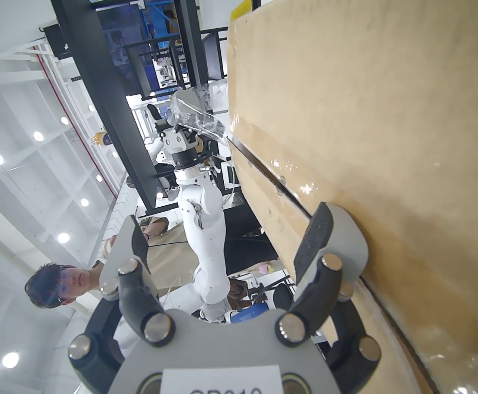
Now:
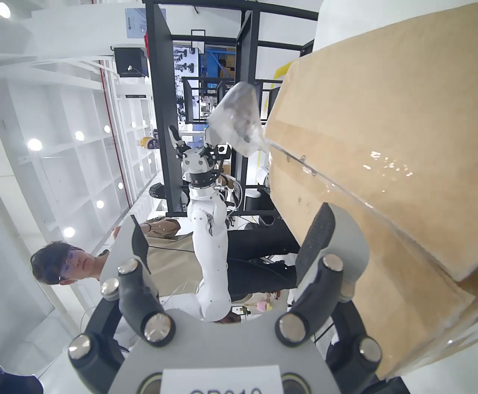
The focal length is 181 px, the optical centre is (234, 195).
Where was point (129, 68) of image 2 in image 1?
[66, 46]
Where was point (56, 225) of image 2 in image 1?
[48, 235]
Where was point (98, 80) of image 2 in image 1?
[38, 68]
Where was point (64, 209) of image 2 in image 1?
[49, 217]
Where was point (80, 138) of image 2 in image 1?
[40, 139]
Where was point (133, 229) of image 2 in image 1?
on the gripper
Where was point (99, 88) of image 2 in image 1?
[42, 77]
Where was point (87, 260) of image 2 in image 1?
[81, 276]
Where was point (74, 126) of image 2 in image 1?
[28, 127]
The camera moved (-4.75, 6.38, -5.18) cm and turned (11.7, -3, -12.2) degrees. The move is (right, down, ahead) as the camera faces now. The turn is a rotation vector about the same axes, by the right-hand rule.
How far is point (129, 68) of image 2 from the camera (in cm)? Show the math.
In image 1: (66, 46)
Lens distortion: too large to triangulate
Depth by eye ~ 315.7 cm
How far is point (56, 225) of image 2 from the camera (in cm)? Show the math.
In image 1: (48, 235)
Lens distortion: too large to triangulate
Depth by eye ~ 318.6 cm
